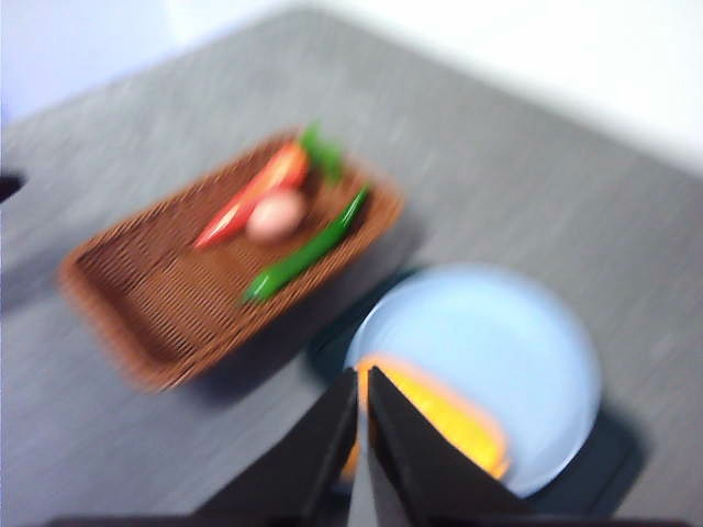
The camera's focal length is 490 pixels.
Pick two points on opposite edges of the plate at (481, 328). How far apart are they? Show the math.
Actual size ≈ 19.6 cm
Opposite edges: (394, 287), (588, 435)
Size in pixels = √((588 - 394)² + (435 - 287)²) = 244 px
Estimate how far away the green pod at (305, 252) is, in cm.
49.3
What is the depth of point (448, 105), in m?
0.717
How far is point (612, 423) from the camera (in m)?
0.403
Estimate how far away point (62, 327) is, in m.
0.483
